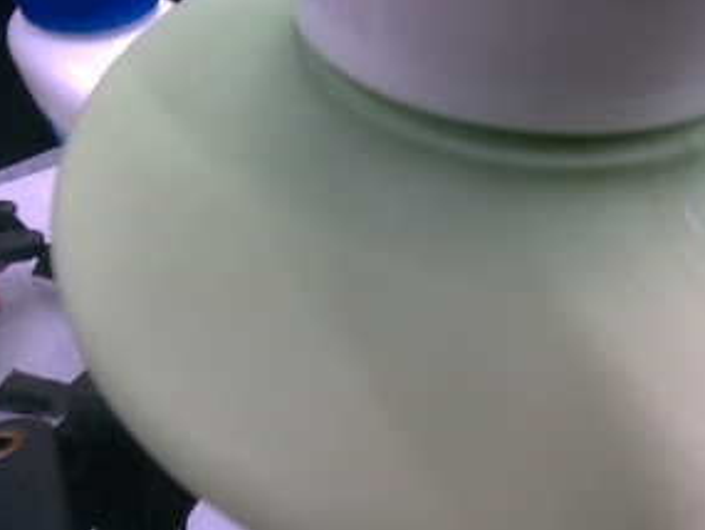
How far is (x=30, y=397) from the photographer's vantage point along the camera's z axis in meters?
0.283

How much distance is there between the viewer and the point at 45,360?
337 millimetres

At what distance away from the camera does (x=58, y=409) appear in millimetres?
287

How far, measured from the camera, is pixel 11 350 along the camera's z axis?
341mm

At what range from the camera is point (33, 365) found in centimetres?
33.5
